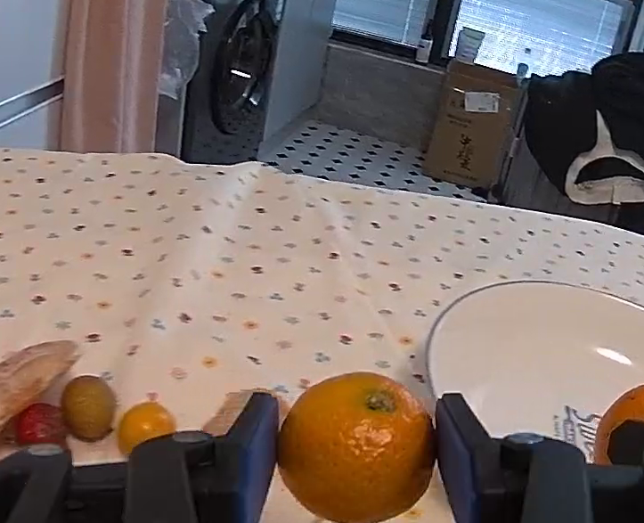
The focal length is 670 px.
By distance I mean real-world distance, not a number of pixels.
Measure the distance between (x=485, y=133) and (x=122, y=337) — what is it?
7.534 ft

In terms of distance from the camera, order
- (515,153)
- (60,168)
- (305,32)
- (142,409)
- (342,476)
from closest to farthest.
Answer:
1. (342,476)
2. (142,409)
3. (60,168)
4. (515,153)
5. (305,32)

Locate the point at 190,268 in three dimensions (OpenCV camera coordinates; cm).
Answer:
(-7.8, 0.4, 38.6)

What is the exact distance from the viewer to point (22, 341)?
0.313 m

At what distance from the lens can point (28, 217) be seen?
41.7 cm

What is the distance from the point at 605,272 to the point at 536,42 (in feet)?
8.003

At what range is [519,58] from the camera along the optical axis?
2.679 metres

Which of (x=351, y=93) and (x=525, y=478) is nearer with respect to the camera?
(x=525, y=478)

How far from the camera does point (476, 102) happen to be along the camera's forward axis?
7.956 feet

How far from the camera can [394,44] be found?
277.7 centimetres

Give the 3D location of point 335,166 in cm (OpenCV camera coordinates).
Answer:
(4.9, -36.0, 249.6)

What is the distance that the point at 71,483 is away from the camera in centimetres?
9.3

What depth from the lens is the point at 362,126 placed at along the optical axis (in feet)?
9.421

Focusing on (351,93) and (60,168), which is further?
(351,93)

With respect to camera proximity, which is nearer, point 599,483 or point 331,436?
point 599,483

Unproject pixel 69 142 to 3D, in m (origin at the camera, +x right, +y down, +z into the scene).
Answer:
(-0.484, -0.225, 1.188)

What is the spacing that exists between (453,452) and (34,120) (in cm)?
114.9

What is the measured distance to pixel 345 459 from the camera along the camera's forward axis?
0.131 m

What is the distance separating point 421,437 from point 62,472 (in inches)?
2.95

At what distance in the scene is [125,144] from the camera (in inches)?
51.15

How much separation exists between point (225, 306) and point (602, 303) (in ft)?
0.740

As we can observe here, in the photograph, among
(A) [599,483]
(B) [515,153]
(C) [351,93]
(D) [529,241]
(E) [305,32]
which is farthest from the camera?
(C) [351,93]

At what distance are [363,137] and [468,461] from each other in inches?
110.24
